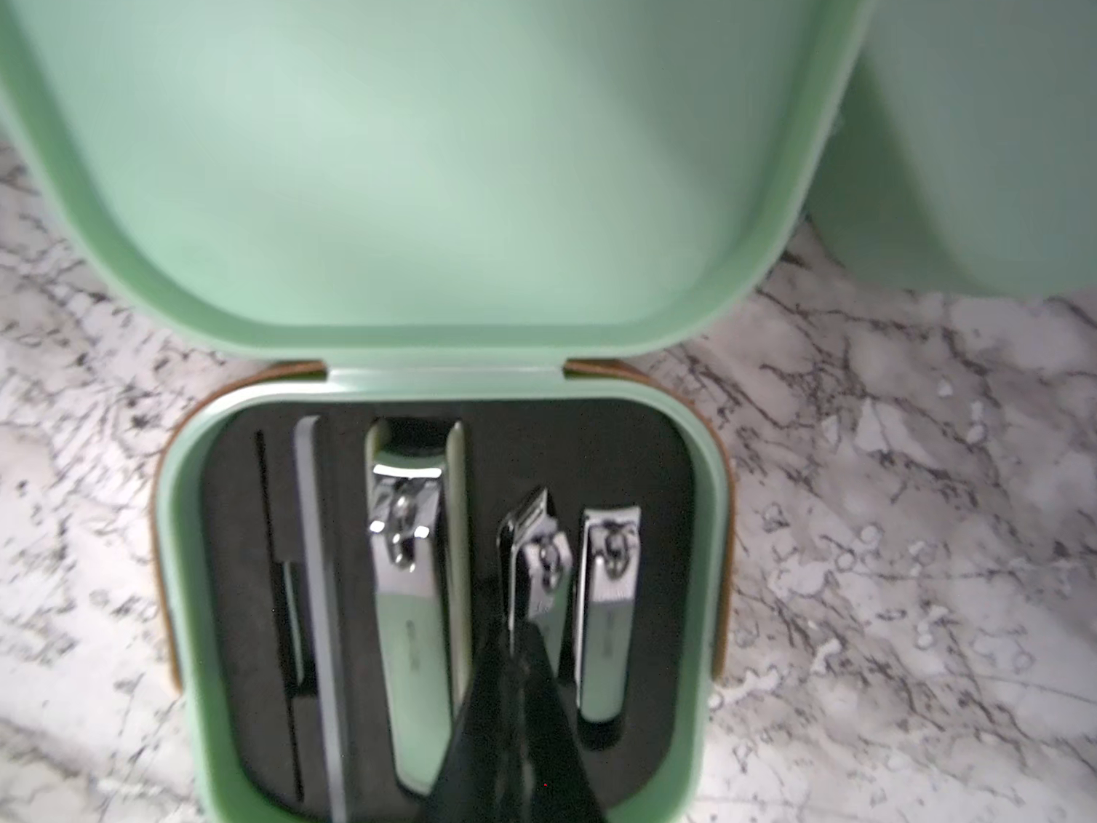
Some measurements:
Tell me how wide the small clipper at (x=611, y=553) is. Answer: About 12mm across.
